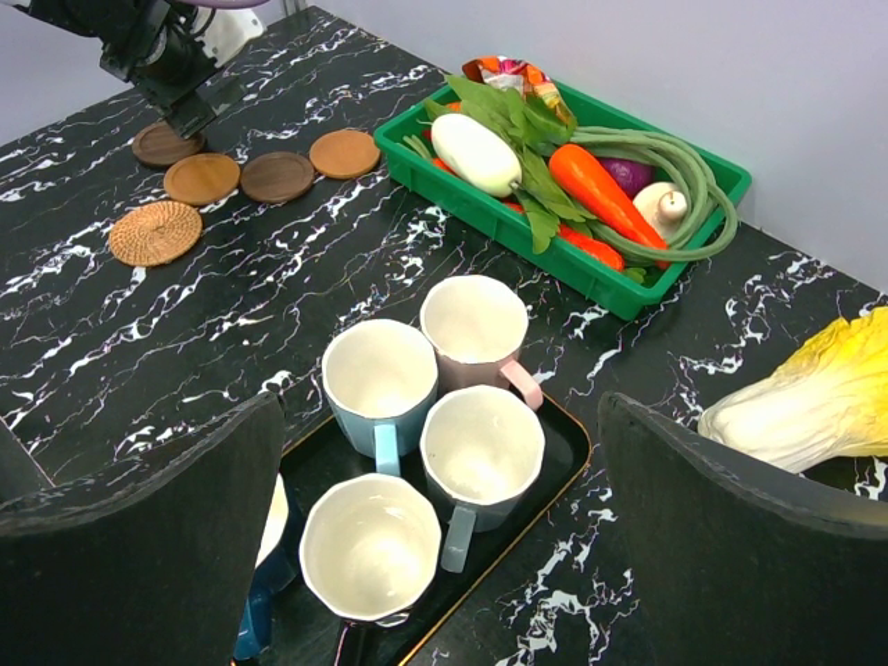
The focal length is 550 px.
> Which direction, right or left, must x grow across the image so that the pink cup located at (473, 318) gets a larger x than the yellow cabbage?
left
> After the yellow cabbage and the light blue cup located at (378, 366) trade places, the light blue cup located at (378, 366) ends up on which side of where it started in the image, right or left?
right
